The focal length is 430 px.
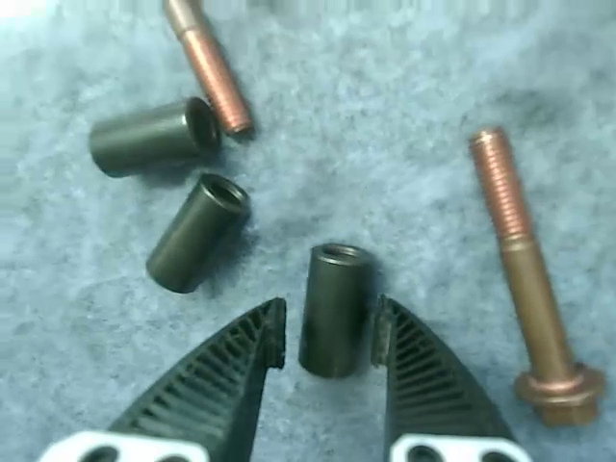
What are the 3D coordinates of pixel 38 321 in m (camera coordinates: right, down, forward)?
(-0.109, 0.035, 0.168)

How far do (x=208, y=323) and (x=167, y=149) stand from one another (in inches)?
2.33

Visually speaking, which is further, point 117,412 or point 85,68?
point 117,412

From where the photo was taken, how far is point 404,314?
117 mm

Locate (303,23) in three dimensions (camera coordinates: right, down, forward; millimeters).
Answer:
(-4, -56, 117)

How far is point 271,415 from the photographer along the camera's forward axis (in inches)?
5.73

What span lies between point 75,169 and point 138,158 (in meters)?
0.040

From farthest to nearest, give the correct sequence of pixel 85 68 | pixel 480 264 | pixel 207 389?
1. pixel 85 68
2. pixel 480 264
3. pixel 207 389

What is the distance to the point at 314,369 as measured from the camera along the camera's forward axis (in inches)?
4.72

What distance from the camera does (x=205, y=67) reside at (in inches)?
4.72

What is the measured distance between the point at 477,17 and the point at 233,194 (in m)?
0.079

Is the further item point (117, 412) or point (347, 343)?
point (117, 412)

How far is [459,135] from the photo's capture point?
0.111m

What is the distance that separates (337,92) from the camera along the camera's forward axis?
0.388ft

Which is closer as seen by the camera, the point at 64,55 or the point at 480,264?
the point at 480,264

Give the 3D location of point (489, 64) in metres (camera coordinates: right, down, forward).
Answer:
(0.041, -0.041, 0.106)

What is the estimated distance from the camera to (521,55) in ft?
0.340

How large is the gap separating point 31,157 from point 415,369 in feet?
0.481

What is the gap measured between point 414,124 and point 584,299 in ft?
0.203

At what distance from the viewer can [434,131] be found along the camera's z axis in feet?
0.370

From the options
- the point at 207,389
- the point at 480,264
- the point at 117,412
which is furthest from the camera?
the point at 117,412

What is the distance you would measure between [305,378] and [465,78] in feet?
0.325

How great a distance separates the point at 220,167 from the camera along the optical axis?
0.133 m
